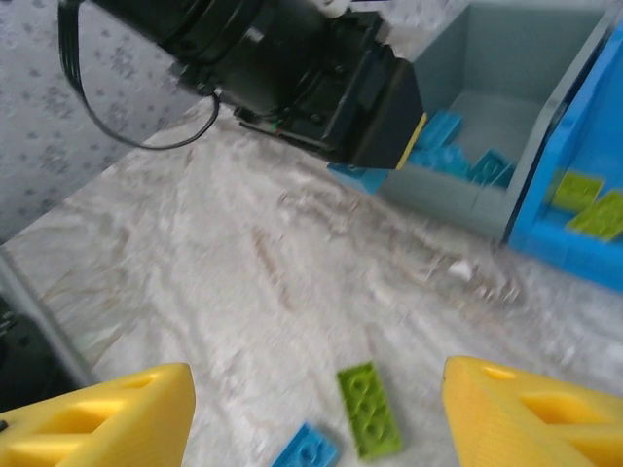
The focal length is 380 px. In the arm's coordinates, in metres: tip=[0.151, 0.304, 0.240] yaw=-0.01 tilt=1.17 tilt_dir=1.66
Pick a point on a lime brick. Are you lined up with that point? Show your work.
Lime brick: at (369, 410)
Spot straight below the gripper: below the image
Offset right in the image ≈ -0.009 m
Offset up in the image ≈ 0.050 m
Image right, in the arm's axes = (cos(yaw), sin(yaw)) = (cos(-0.01), sin(-0.01)) = (1.000, -0.010)
Image up, in the arm's axes = (-sin(yaw), cos(yaw)) = (0.010, 1.000)
Move = offset right * image right + offset up * image up = -0.009 * (1.000, -0.010) + 0.050 * (0.010, 1.000) = (-0.008, 0.050) m
Goal = tip + move = (0.151, 0.304) + (-0.008, 0.050) = (0.143, 0.354) m
Length of the move = sqrt((-0.008)^2 + 0.050^2) = 0.051 m
Lined up (within 0.02 m)? 0.051 >= 0.02, so no
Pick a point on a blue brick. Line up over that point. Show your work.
Blue brick: at (303, 449)
Spot straight below the gripper: below the image
Offset right in the image ≈ -0.058 m
Offset up in the image ≈ 0.026 m
Image right, in the arm's axes = (cos(yaw), sin(yaw)) = (cos(-0.01), sin(-0.01)) = (1.000, -0.010)
Image up, in the arm's axes = (-sin(yaw), cos(yaw)) = (0.010, 1.000)
Move = offset right * image right + offset up * image up = -0.058 * (1.000, -0.010) + 0.026 * (0.010, 1.000) = (-0.058, 0.027) m
Goal = tip + move = (0.151, 0.304) + (-0.058, 0.027) = (0.093, 0.331) m
Length of the move = sqrt((-0.058)^2 + 0.027^2) = 0.064 m
Lined up before moving (within 0.02 m)? 0.064 >= 0.02, so no
